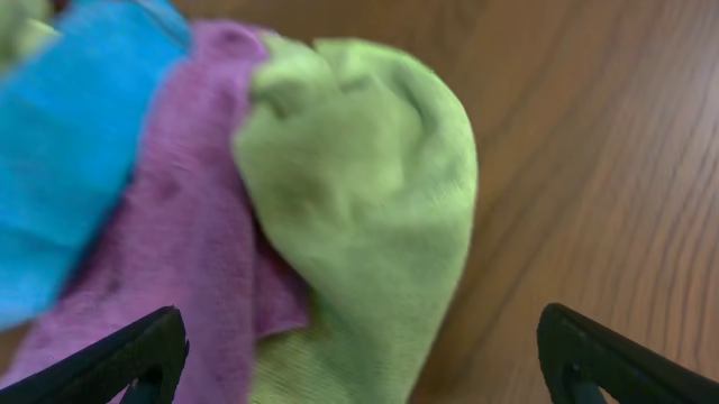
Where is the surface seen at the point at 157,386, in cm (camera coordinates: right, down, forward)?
(-4.7, 4.5, 8.6)

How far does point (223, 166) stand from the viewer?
173 millimetres

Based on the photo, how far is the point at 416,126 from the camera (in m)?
0.193

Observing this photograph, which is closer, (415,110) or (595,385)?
(595,385)

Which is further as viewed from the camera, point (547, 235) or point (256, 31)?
point (256, 31)

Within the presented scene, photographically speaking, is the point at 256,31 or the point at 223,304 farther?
the point at 256,31

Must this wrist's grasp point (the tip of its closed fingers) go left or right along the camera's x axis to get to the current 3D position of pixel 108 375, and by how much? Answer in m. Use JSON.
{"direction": "left", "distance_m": 0.048}

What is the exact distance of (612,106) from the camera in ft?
0.654

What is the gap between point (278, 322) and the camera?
158 mm

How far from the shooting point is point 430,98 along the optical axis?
0.623 feet

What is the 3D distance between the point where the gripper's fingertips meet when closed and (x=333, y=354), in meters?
0.074

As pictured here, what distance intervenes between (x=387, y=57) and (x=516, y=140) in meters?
0.085

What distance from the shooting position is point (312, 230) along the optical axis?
0.168 metres

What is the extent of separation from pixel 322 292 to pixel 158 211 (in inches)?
3.72

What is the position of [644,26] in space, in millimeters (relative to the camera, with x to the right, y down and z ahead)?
(173, -104, 216)

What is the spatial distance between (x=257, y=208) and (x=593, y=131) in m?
0.180

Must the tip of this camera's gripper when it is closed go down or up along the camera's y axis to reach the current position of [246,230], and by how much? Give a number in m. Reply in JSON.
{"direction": "up", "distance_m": 0.021}

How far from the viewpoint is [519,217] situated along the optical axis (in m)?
0.183

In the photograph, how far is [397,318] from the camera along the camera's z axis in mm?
154

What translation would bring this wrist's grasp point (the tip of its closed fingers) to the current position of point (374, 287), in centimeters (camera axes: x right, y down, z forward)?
(0.8, 0.3, 6.3)

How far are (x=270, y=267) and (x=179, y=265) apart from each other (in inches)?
1.69

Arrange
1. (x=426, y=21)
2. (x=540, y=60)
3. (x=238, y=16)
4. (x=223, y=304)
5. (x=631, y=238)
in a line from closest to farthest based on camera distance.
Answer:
1. (x=223, y=304)
2. (x=631, y=238)
3. (x=540, y=60)
4. (x=426, y=21)
5. (x=238, y=16)

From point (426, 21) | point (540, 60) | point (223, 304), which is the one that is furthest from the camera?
point (426, 21)

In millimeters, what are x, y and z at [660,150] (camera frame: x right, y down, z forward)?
(156, -25, 185)

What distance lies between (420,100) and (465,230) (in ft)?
0.240

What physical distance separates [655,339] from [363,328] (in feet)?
0.407

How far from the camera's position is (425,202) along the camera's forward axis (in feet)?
0.559
